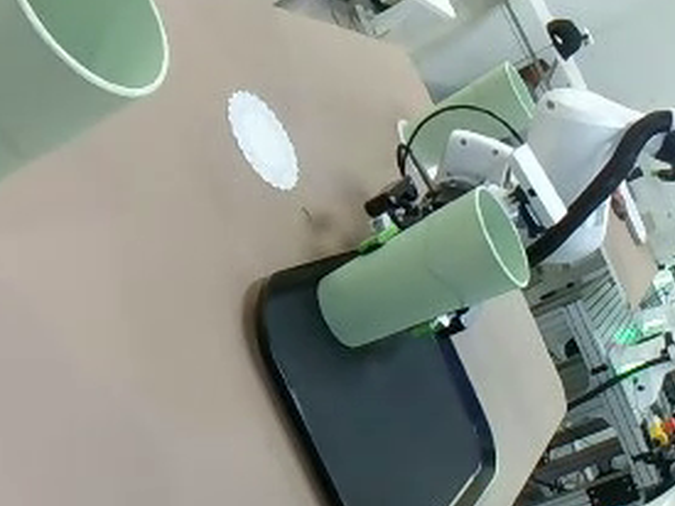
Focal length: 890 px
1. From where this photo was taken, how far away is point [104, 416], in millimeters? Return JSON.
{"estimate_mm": 466}
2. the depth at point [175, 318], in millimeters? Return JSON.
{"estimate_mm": 559}
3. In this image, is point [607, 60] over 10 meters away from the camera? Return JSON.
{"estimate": false}
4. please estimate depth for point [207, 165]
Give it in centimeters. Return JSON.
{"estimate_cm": 66.8}
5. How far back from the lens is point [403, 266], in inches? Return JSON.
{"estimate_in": 27.6}
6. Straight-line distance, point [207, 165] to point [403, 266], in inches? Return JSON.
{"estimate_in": 6.8}
